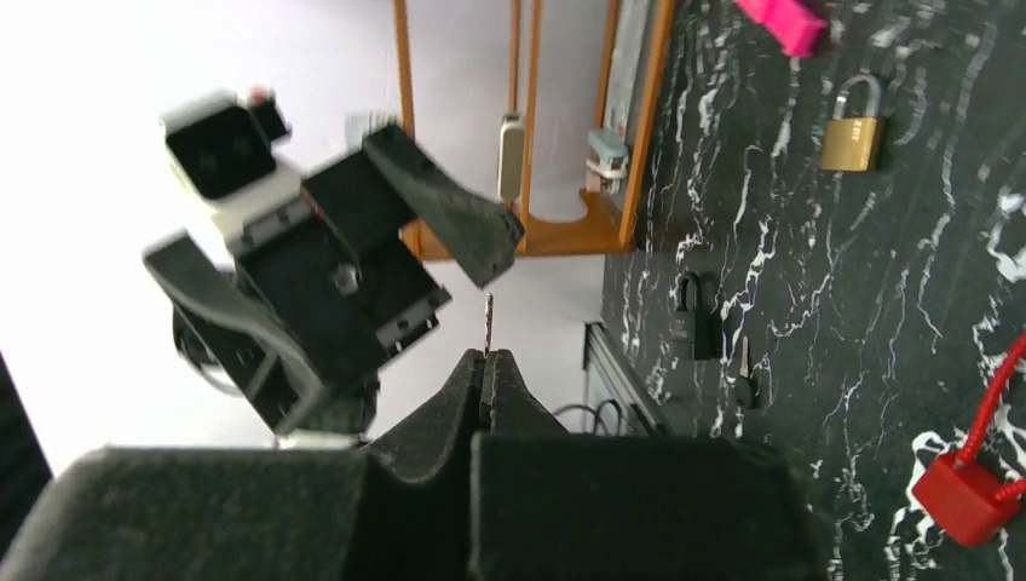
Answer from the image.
What is the longest dimension of the brass padlock?
A: 23 cm B: 46 cm C: 6 cm D: 12 cm
C: 6 cm
I'm curious how wide the brass padlock is.
A: 5 cm B: 3 cm C: 8 cm
B: 3 cm
